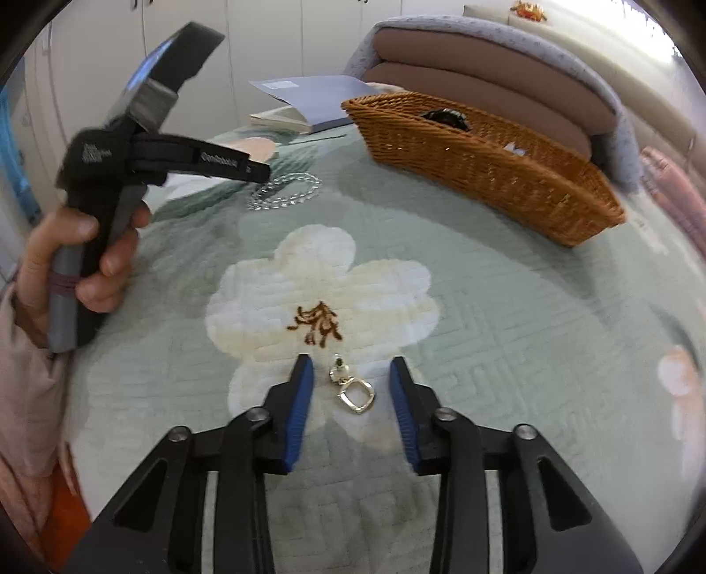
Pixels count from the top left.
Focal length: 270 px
> I need the actual distance from the surface at x=497, y=310 to the surface at x=347, y=336, not the on-screen one.
(a) 9.2 centimeters (b) 4.7 centimeters
a
> Along the viewing direction, how far away is the surface at x=505, y=415?
(a) 7.2 centimeters (b) 23.8 centimeters (c) 10.7 centimeters (d) 16.0 centimeters
c
> distance camera the surface at x=339, y=402
(a) 20.2 centimeters (b) 11.4 centimeters
b
> The surface at x=347, y=336 and the surface at x=556, y=220: which of them is farther from the lens?
(a) the surface at x=347, y=336 (b) the surface at x=556, y=220
b
> Estimate how far from the lens the surface at x=490, y=183 is.
(a) 9.6 centimeters (b) 4.7 centimeters (c) 19.7 centimeters
c
> What depth does the camera see the surface at x=386, y=170 at?
(a) 94.4 centimeters (b) 48.6 centimeters (c) 25.1 centimeters (d) 12.9 centimeters
c
> In the actual world, the surface at x=490, y=183 is how far from the surface at x=339, y=402?
(a) 20.7 centimeters (b) 41.3 centimeters (c) 10.4 centimeters (d) 5.2 centimeters
a
